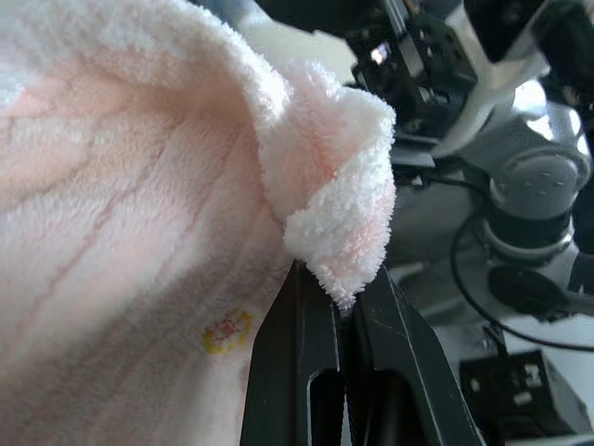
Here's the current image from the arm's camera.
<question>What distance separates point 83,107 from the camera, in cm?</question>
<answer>7.8 centimeters</answer>
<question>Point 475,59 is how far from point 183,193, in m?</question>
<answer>0.138 meters</answer>
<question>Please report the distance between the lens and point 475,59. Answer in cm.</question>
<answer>15.4 centimeters</answer>
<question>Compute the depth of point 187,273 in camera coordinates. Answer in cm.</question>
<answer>8.6 centimeters</answer>
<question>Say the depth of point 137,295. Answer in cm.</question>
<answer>8.2 centimeters</answer>
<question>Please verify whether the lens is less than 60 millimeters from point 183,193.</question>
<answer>no</answer>
